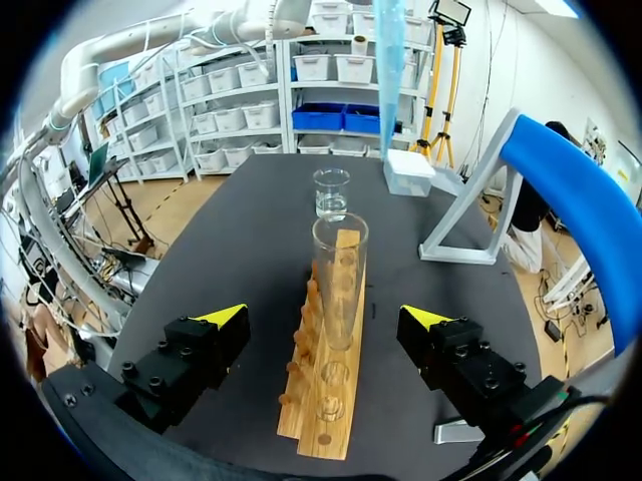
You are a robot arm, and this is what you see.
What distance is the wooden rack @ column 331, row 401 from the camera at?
around 0.121m
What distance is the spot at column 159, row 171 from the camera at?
around 2.181m
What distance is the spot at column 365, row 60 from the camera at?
around 1.115m
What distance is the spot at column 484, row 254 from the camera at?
around 0.313m
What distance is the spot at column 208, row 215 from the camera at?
around 0.418m
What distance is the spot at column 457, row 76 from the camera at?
around 1.374m
